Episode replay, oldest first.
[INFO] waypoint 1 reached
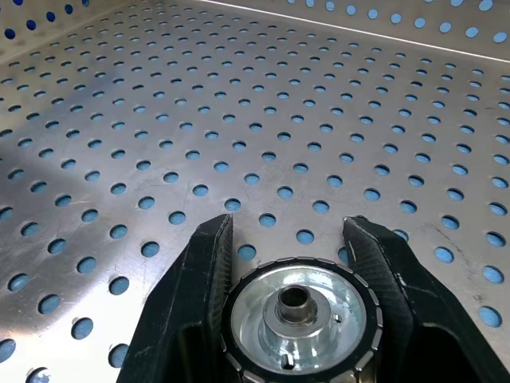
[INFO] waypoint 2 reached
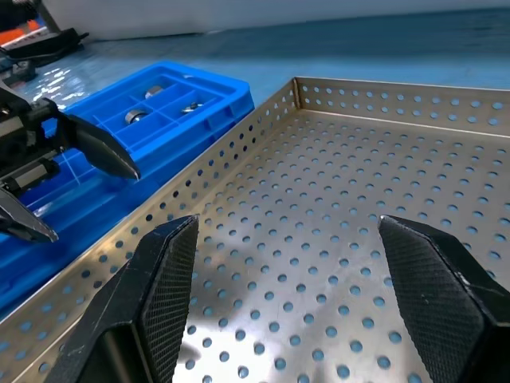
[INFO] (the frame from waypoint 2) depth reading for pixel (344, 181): 25.2cm
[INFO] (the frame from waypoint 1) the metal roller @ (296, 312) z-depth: 6.8cm
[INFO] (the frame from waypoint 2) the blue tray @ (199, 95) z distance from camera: 39.7cm
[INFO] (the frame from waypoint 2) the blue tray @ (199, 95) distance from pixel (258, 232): 23.3cm
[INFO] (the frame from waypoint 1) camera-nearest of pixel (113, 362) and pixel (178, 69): pixel (113, 362)
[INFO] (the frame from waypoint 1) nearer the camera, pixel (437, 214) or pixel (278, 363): pixel (278, 363)
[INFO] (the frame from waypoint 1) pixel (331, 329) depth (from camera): 6.9cm
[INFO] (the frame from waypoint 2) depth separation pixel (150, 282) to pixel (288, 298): 12.7cm
